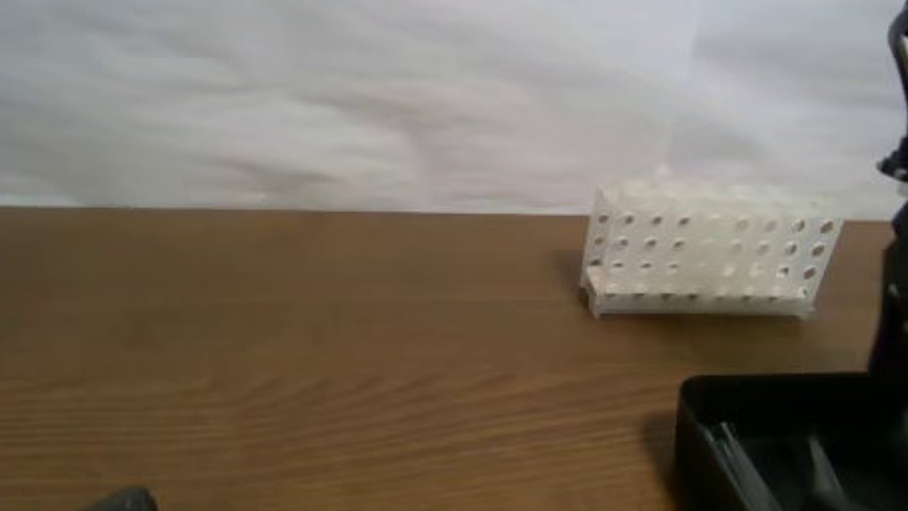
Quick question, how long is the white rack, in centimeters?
19.1cm

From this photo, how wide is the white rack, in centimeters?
9.8cm

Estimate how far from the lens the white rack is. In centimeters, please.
47.6cm

